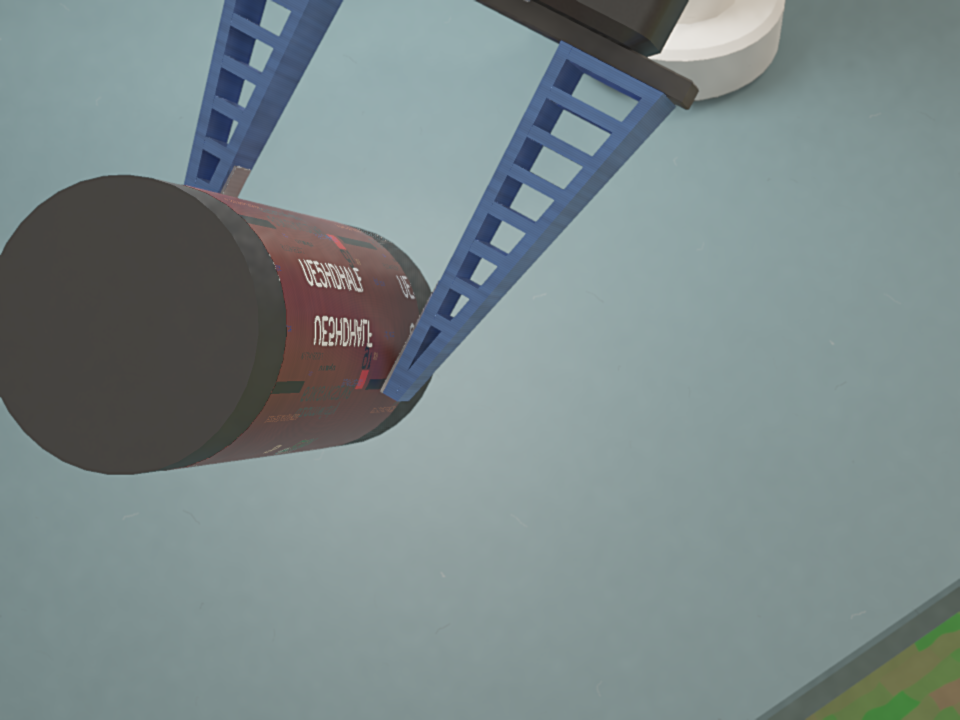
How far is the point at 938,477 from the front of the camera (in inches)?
28.86

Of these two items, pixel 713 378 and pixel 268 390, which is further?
pixel 713 378

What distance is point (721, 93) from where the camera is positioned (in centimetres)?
89.1

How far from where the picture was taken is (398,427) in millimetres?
756

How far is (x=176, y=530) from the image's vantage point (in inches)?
28.44

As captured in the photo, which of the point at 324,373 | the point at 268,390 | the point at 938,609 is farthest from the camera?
the point at 938,609

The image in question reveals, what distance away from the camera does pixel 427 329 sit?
0.413m

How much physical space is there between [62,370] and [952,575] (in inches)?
18.19

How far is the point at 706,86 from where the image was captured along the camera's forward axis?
0.884 m

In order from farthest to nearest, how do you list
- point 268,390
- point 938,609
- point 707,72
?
point 707,72
point 938,609
point 268,390

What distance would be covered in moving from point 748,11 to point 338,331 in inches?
22.33

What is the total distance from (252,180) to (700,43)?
0.787ft

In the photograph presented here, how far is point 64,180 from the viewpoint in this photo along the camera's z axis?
86.5 cm

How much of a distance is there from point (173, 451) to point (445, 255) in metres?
0.496

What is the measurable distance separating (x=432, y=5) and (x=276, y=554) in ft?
1.224

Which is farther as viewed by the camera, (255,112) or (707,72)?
(707,72)

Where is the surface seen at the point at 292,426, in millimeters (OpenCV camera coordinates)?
(-41, 15, 375)

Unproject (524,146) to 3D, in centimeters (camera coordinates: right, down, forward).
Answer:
(1.1, -5.1, 40.6)

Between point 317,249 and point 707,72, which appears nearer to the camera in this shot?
point 317,249

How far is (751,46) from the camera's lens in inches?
34.59

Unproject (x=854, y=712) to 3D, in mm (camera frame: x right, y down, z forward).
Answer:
(353, 332, 1600)

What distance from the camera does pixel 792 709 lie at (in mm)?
672
